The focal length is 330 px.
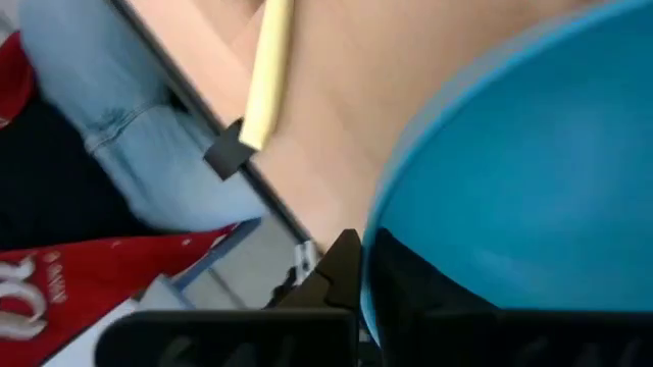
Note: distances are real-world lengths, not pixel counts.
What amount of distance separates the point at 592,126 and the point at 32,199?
0.677m

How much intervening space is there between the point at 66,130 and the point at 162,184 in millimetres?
178

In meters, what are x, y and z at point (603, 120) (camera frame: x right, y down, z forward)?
(0.096, -0.023, 0.114)

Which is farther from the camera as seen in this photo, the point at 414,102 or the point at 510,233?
the point at 414,102

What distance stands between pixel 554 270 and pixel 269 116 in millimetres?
170

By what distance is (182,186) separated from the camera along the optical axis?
56.2 centimetres

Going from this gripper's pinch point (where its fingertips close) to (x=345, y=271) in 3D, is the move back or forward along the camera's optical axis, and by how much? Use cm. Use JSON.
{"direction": "back", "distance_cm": 3.5}

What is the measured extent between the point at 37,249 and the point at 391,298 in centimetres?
62.5

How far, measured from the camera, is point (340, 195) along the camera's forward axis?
22.6 centimetres

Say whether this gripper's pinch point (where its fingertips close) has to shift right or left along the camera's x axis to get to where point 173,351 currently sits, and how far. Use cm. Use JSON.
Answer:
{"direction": "left", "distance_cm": 2.8}

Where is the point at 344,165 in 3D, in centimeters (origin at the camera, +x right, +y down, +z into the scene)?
(1.0, -1.3, 21.2)

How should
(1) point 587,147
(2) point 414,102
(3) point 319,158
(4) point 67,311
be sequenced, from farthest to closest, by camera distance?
(4) point 67,311, (3) point 319,158, (2) point 414,102, (1) point 587,147

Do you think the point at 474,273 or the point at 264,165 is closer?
the point at 474,273

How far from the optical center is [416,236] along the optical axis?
4.75 inches

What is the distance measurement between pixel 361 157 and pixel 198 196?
440mm

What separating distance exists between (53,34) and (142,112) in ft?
0.578

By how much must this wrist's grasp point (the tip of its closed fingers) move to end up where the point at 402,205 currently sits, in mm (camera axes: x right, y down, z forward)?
(15, -12, 4)

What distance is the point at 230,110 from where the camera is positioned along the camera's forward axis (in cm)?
23.2

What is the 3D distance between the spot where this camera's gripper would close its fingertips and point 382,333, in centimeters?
3.3

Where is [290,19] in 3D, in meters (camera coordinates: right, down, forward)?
(-0.021, -0.090, 0.178)

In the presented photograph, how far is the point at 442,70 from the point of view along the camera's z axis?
16.0cm

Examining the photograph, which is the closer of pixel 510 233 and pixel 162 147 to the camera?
pixel 510 233

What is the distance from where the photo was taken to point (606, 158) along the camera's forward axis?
0.122m

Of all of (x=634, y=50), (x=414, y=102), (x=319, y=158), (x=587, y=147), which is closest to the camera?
(x=634, y=50)

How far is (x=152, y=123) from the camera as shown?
1.758ft

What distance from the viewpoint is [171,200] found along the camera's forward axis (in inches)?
22.85

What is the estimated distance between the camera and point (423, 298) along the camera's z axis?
0.062 m
